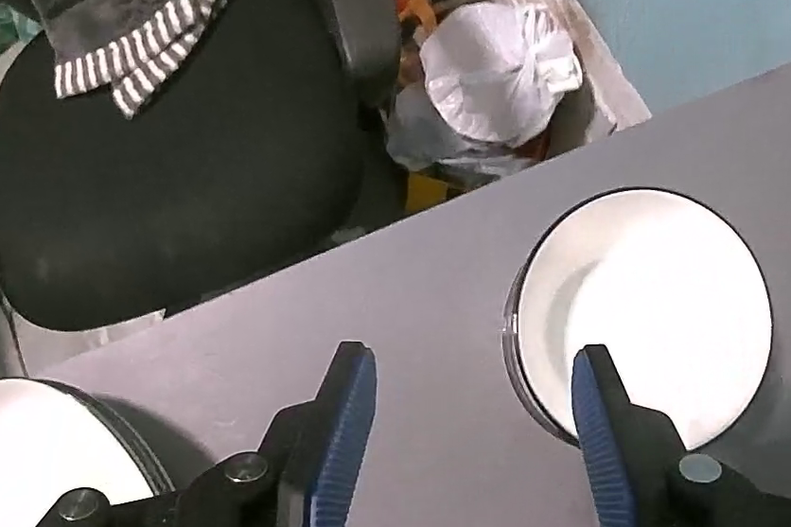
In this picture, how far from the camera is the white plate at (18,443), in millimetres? 231 mm
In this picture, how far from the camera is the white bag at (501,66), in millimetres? 701 mm
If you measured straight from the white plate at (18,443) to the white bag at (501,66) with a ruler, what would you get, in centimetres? 63.0 cm
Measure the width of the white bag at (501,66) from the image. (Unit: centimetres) 18.8 cm
